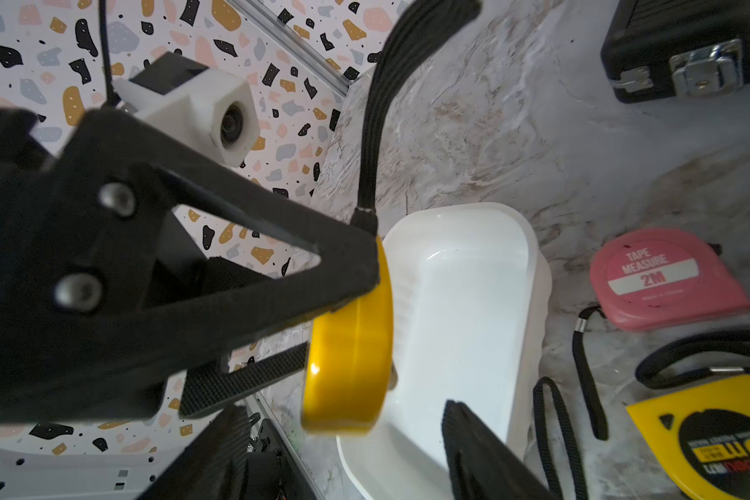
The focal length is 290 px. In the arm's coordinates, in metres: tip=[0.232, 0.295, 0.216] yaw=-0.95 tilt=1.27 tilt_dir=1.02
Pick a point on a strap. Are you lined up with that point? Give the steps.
Strap: at (541, 429)
Spot straight below the gripper: (573, 447)
Offset right in the picture ≈ -0.014 m
Offset up in the picture ≈ 0.011 m
Picture right, in the arm's axes = (cos(yaw), sin(yaw)) = (cos(-0.95), sin(-0.95)) = (0.582, -0.813)
Picture up, in the arm's axes = (-sin(yaw), cos(yaw)) = (0.813, 0.582)
Move = offset right × picture right + offset up × picture up = -0.014 × (0.582, -0.813) + 0.011 × (0.813, 0.582) = (0.001, 0.018) m
New position = tip + move = (0.232, 0.295) + (0.001, 0.018) = (0.233, 0.313) m
Length of the move = √(0.001² + 0.018²) = 0.018 m
Lined up (within 0.02 m)? 0.018 < 0.02, so yes
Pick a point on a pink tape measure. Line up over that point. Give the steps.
Pink tape measure: at (663, 281)
Spot straight below the gripper: (573, 447)
Offset right in the picture ≈ 0.084 m
Offset up in the picture ≈ 0.078 m
Picture right, in the arm's axes = (cos(yaw), sin(yaw)) = (cos(-0.95), sin(-0.95)) = (0.582, -0.813)
Picture up, in the arm's axes = (-sin(yaw), cos(yaw)) = (0.813, 0.582)
Move = offset right × picture right + offset up × picture up = 0.084 × (0.582, -0.813) + 0.078 × (0.813, 0.582) = (0.112, -0.023) m
New position = tip + move = (0.232, 0.295) + (0.112, -0.023) = (0.344, 0.272) m
Length of the move = √(0.112² + (-0.023)²) = 0.114 m
Lined up to begin with (within 0.02 m)? 0.114 ≥ 0.02, so no
